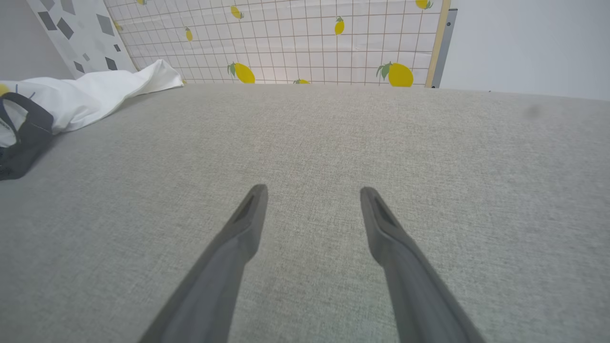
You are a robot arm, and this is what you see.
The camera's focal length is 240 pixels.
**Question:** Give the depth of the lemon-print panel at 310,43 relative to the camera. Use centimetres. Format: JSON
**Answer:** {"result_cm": 77.9}

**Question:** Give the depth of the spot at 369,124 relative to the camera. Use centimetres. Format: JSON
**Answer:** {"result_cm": 23.9}

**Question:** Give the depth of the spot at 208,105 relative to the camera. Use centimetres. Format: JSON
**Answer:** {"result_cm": 31.7}

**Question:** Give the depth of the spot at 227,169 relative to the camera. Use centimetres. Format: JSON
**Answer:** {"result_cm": 20.3}

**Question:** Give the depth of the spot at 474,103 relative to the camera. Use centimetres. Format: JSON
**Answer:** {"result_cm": 26.8}

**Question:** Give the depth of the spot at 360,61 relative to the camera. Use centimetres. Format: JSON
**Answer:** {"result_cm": 77.0}

